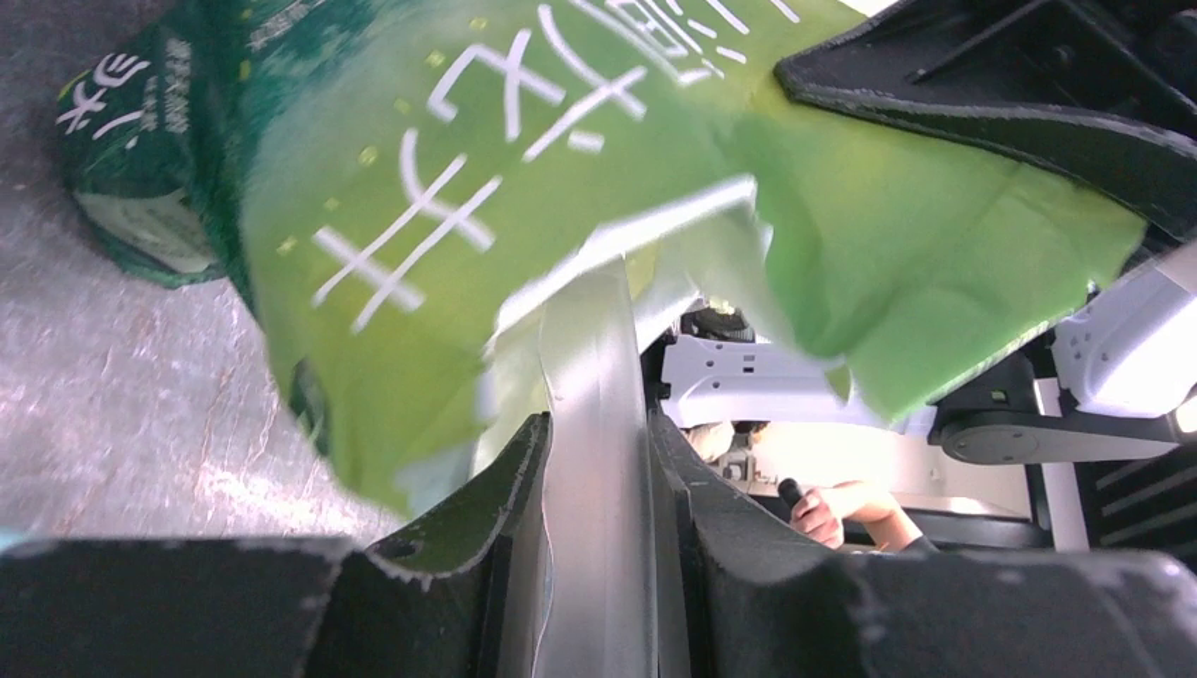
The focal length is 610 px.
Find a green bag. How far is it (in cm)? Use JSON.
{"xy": [940, 247], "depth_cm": 15.8}
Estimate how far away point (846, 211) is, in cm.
16.3
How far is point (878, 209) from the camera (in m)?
0.163
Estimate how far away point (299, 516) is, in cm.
31.2
